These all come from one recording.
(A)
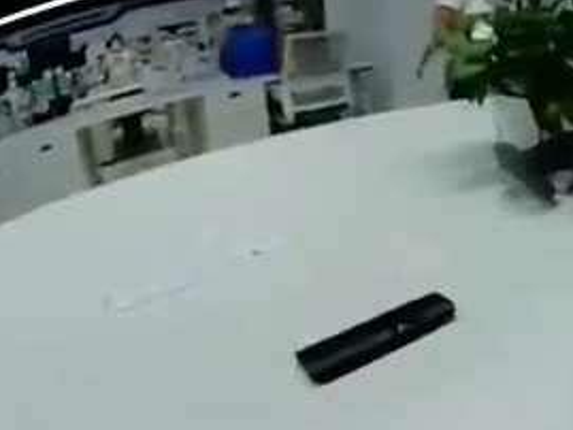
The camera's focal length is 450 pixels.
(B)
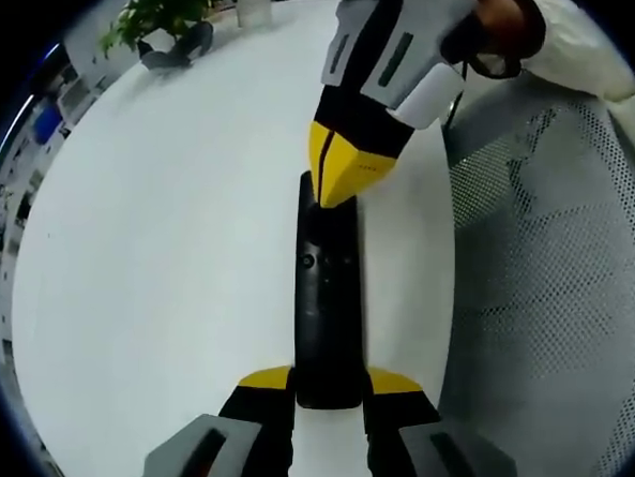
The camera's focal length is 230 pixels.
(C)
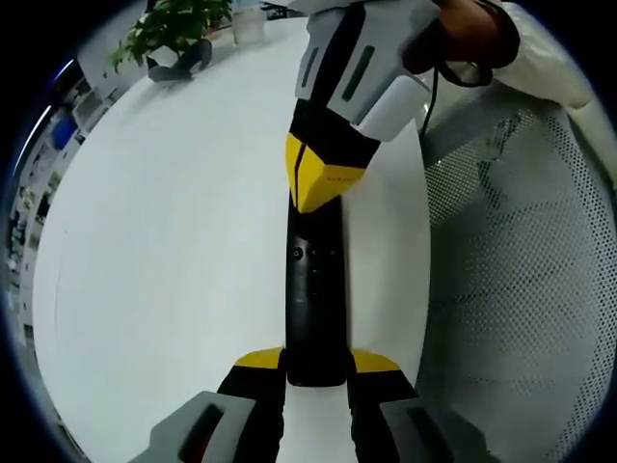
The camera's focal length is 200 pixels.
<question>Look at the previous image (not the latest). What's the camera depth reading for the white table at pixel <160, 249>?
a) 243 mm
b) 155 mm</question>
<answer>b) 155 mm</answer>
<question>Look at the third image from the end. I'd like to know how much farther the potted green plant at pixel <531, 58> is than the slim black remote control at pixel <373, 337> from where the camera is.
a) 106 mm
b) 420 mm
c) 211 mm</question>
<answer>c) 211 mm</answer>
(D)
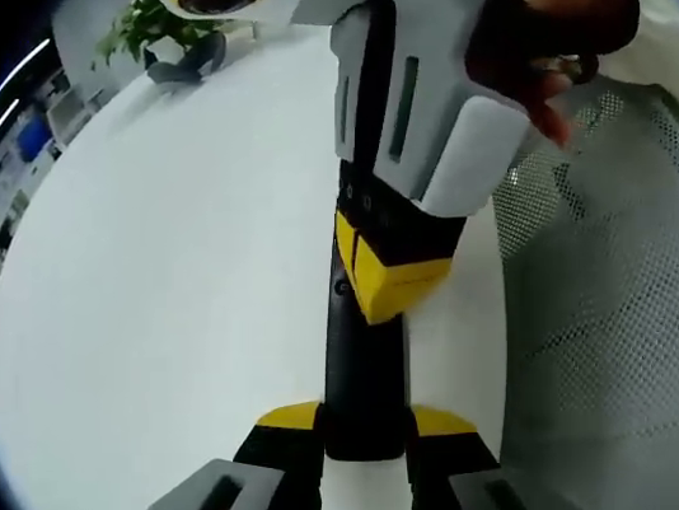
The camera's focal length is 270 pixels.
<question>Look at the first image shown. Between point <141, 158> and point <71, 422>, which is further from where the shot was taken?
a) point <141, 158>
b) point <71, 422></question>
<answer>a) point <141, 158></answer>
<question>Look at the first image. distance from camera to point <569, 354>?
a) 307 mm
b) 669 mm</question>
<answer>a) 307 mm</answer>
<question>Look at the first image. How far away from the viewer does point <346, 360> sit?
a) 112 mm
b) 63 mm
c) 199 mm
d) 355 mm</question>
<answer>d) 355 mm</answer>
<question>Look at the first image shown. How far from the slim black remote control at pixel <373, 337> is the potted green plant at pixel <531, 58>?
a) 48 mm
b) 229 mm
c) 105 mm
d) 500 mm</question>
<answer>d) 500 mm</answer>
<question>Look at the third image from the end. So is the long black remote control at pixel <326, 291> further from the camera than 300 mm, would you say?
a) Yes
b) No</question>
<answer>b) No</answer>
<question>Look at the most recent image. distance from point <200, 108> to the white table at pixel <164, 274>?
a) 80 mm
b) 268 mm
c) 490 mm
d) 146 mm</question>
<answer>b) 268 mm</answer>
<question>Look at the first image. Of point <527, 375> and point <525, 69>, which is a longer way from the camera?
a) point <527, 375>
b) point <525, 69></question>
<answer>b) point <525, 69></answer>
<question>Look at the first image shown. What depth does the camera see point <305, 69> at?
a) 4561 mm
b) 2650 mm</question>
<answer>b) 2650 mm</answer>
